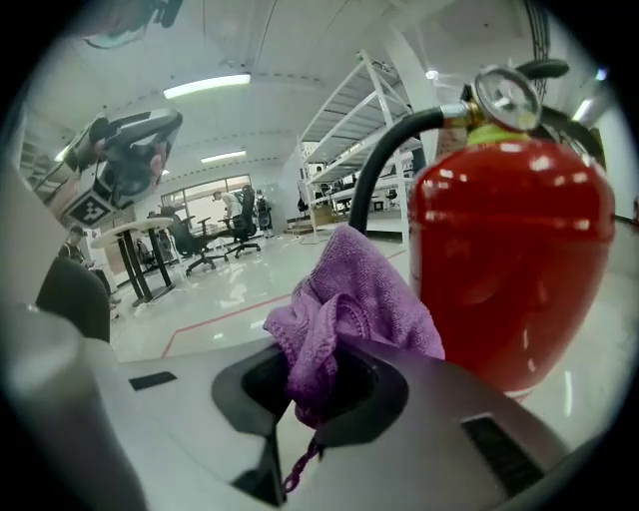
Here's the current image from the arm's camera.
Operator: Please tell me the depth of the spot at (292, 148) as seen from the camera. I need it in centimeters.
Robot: 432.4
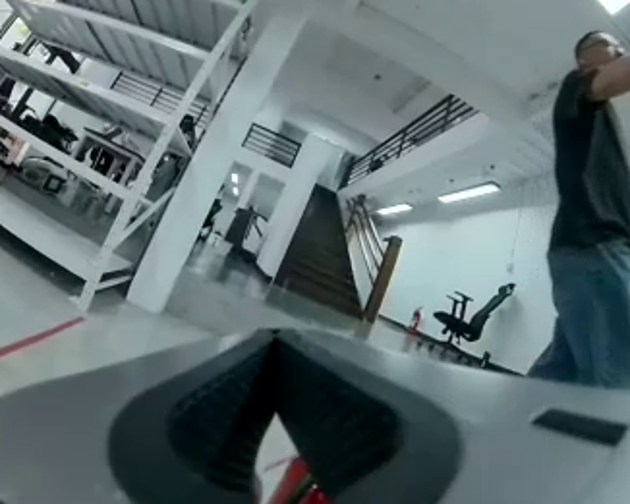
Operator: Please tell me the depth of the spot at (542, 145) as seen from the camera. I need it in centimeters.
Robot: 262.2
